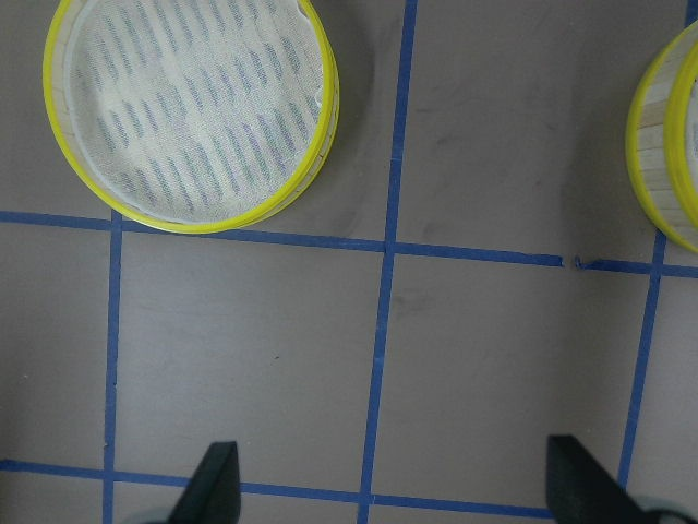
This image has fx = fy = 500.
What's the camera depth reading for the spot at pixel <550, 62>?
16.8 inches
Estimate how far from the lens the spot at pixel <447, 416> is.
18.3 inches
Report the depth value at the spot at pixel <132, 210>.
15.7 inches
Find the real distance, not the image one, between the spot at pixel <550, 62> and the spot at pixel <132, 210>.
14.4 inches
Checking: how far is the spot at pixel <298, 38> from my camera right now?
15.8 inches
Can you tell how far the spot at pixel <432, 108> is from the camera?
17.1 inches
